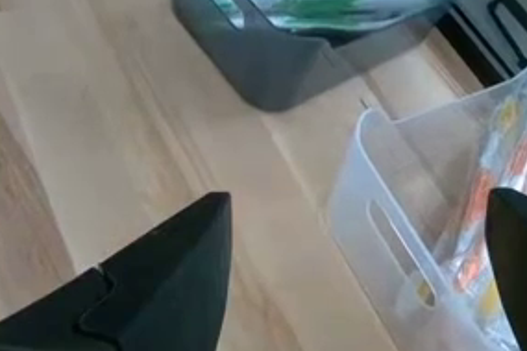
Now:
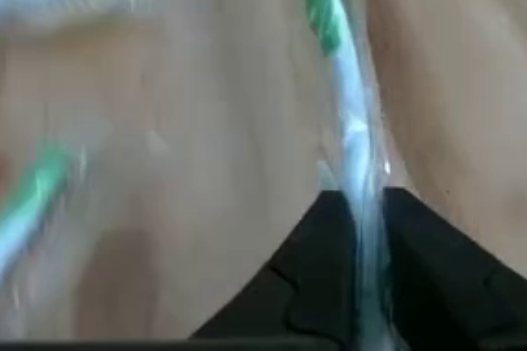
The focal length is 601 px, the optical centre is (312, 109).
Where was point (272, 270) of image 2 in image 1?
on the gripper
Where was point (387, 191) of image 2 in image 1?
on the gripper
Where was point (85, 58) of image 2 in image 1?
out of view
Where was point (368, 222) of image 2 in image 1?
on the gripper
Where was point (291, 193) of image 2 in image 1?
out of view
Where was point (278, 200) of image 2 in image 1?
out of view
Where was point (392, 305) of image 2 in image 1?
on the gripper
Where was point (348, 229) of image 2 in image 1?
on the gripper
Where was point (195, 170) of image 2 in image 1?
out of view
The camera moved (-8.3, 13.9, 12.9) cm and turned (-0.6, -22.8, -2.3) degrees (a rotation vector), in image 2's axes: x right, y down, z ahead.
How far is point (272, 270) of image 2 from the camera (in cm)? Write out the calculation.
Match in image 1: it moves with the camera, so can't triangulate
Depth ≈ 7.3 cm
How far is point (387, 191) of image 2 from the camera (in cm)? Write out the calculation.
Match in image 1: it moves with the camera, so can't triangulate
Depth ≈ 10.5 cm
